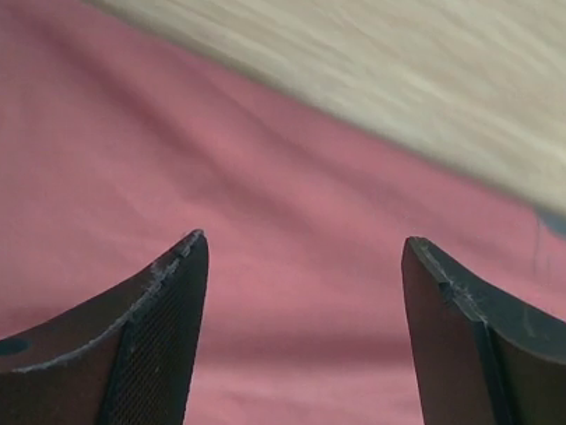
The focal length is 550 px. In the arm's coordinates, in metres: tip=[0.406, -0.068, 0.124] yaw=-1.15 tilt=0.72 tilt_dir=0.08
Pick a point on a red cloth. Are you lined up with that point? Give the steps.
Red cloth: pixel (60, 144)
Where the gripper would land, going straight down: (243, 168)
Gap right in the picture ~ -0.076 m
Gap up in the picture ~ 0.014 m
Picture right, in the arm's axes = (cos(yaw), sin(yaw)) = (cos(-1.15), sin(-1.15)) = (0.408, -0.913)
Picture up, in the arm's axes = (-sin(yaw), cos(yaw)) = (0.913, 0.408)
Move = gap right * picture right + gap up * picture up = -0.076 * (0.408, -0.913) + 0.014 * (0.913, 0.408) = (-0.018, 0.075) m
New position = tip + move = (0.406, -0.068) + (-0.018, 0.075) = (0.388, 0.007) m
Distance to move = sqrt((-0.018)**2 + 0.075**2) = 0.077 m
Lined up (within 0.02 m)? 0.077 >= 0.02, so no
